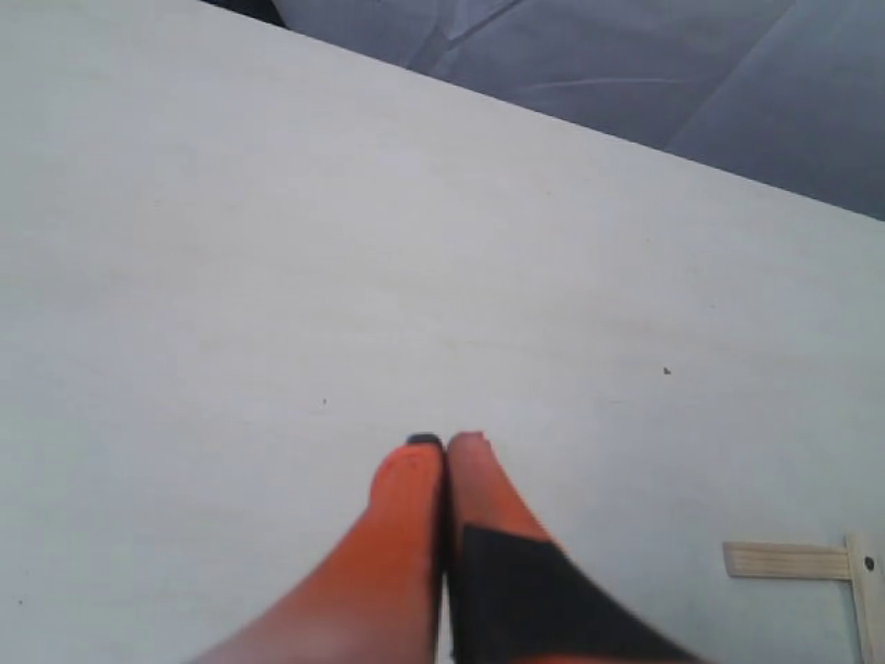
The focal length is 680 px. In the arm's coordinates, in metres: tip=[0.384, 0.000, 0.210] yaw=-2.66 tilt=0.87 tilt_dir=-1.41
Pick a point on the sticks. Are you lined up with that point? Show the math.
Sticks: pixel (794, 559)
Spot straight below the gripper: (267, 577)
Gap right in the picture: about 0.300 m
Gap up in the picture: about 0.018 m
Picture right, in the arm's axes = (cos(yaw), sin(yaw)) = (cos(-2.66), sin(-2.66)) = (-0.886, -0.463)
Picture up, in the arm's axes = (-sin(yaw), cos(yaw)) = (0.463, -0.886)
Move = gap right * picture right + gap up * picture up = 0.300 * (-0.886, -0.463) + 0.018 * (0.463, -0.886) = (-0.257, -0.155) m
Target = tip + move = (0.384, 0.000) + (-0.257, -0.155) = (0.127, -0.155) m
Distance to move = sqrt((-0.257)^2 + (-0.155)^2) = 0.300 m
Lined up (within 0.02 m)? 0.300 >= 0.02, so no
